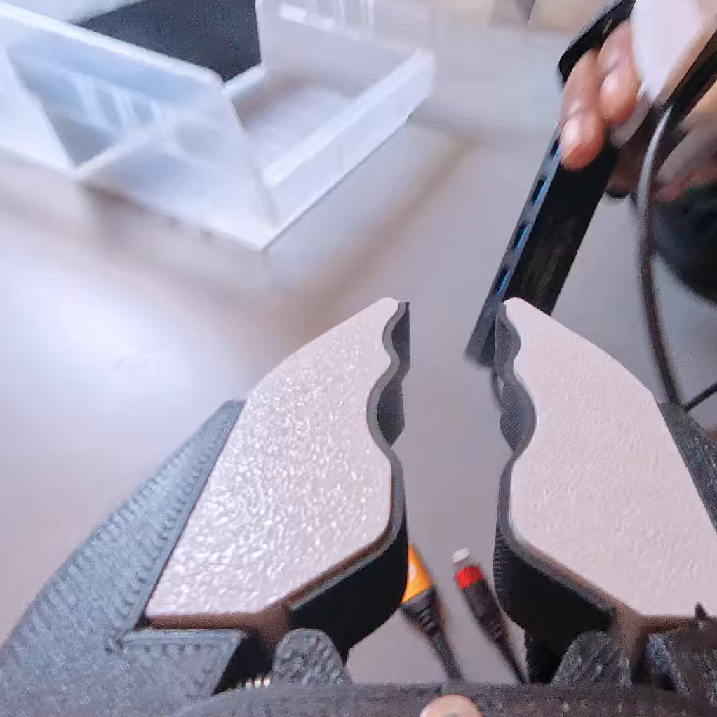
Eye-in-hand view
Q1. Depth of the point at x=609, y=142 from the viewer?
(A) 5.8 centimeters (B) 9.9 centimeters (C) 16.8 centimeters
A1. (C) 16.8 centimeters

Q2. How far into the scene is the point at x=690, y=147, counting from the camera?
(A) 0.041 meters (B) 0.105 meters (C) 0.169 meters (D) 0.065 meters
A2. (C) 0.169 meters

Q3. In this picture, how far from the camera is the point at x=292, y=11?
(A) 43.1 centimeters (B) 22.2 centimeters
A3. (A) 43.1 centimeters

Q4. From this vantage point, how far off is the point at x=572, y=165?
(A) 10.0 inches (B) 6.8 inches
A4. (B) 6.8 inches

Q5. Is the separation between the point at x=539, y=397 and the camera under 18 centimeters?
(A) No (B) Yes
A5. (B) Yes

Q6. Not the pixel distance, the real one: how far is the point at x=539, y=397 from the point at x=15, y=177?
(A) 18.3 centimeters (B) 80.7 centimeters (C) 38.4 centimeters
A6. (C) 38.4 centimeters

